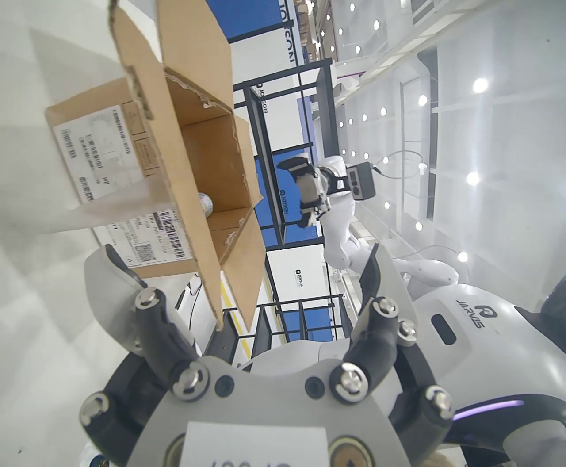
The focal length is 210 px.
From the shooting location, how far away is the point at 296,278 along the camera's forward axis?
142.03 inches

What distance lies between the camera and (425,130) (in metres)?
4.34

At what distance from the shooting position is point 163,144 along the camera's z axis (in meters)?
0.13

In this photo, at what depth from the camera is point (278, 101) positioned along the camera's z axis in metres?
2.72

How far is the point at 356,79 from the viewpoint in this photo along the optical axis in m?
4.90

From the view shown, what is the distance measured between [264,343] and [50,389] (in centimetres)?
157.9

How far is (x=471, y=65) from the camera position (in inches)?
127.41

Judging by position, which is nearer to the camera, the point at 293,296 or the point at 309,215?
the point at 309,215

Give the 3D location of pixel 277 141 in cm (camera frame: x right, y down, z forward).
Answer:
(10.2, -133.2, 293.5)

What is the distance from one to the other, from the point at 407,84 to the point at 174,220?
615.8 cm

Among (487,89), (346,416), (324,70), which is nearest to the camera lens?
(346,416)

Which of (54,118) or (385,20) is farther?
(385,20)

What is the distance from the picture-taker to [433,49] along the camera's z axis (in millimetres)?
3777

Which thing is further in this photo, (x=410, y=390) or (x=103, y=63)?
(x=103, y=63)

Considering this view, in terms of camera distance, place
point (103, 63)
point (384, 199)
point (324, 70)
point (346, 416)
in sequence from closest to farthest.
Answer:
point (346, 416), point (103, 63), point (324, 70), point (384, 199)

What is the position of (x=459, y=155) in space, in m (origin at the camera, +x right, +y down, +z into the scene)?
(3.626, -1.560, 3.847)

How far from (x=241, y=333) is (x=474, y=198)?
475.7cm

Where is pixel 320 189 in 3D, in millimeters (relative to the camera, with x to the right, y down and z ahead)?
(104, -98, 440)

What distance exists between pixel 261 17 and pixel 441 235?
5.19 meters

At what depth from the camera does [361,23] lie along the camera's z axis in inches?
166.54

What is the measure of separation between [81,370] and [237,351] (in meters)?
2.03

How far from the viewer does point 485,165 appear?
135.66 inches

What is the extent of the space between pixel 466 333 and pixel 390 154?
6012 millimetres
